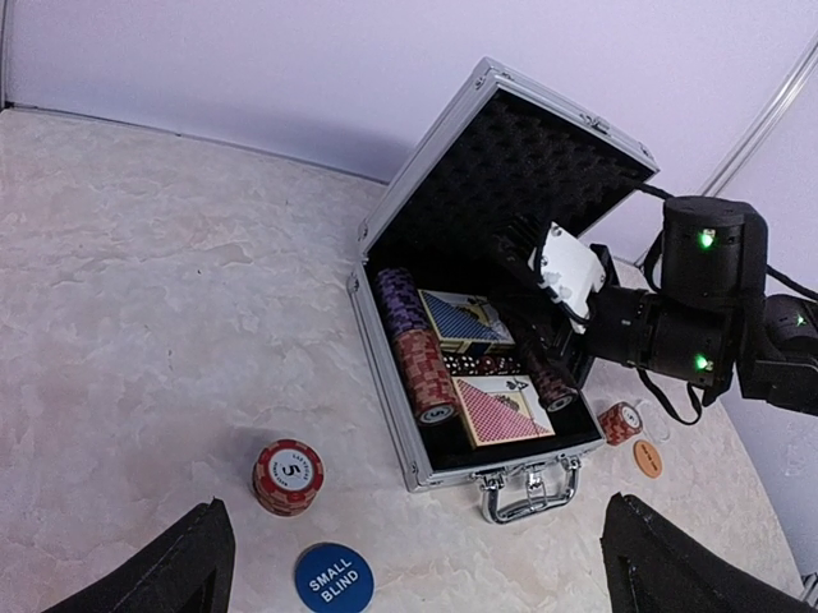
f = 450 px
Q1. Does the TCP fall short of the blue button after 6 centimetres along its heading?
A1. yes

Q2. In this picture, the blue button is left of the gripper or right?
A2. left

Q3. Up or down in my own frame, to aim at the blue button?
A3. down

